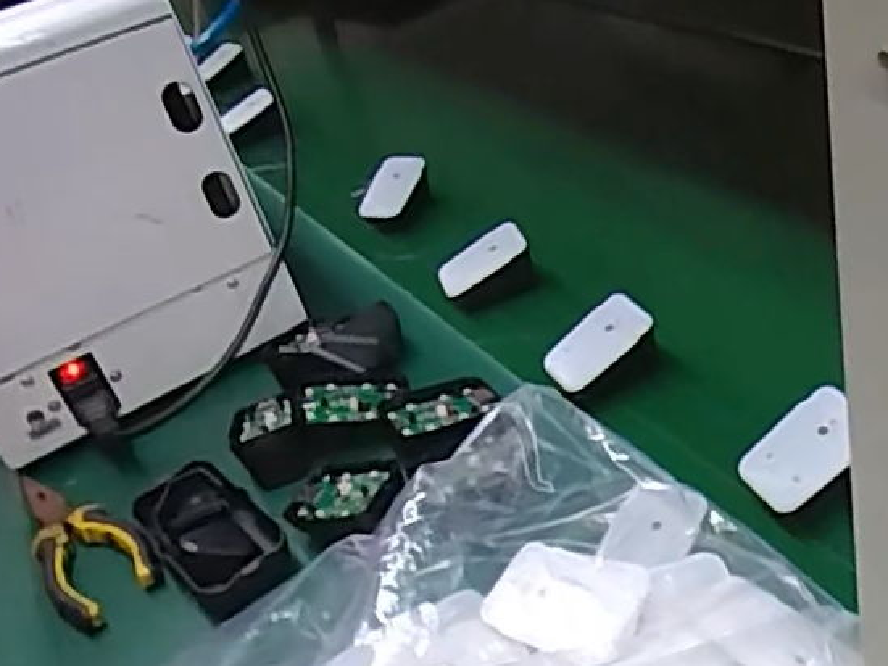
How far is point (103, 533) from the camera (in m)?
0.555
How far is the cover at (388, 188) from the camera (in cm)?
83.2
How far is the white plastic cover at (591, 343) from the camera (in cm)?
60.7
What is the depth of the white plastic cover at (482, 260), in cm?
71.5
